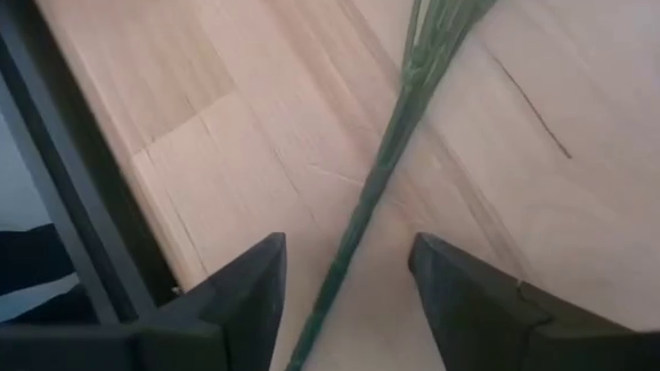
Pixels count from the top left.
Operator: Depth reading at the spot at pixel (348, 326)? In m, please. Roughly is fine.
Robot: about 0.11 meters
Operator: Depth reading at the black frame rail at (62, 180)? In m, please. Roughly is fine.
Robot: about 0.12 meters
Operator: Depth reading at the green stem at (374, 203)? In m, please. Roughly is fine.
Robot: about 0.11 meters
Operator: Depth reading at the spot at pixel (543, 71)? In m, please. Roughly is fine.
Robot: about 0.11 meters
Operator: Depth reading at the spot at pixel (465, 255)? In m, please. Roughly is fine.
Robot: about 0.09 meters
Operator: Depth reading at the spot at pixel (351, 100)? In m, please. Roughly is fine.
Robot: about 0.11 meters
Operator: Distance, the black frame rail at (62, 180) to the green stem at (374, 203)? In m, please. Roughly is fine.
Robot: about 0.10 meters
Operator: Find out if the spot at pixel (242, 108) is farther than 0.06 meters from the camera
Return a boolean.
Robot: true
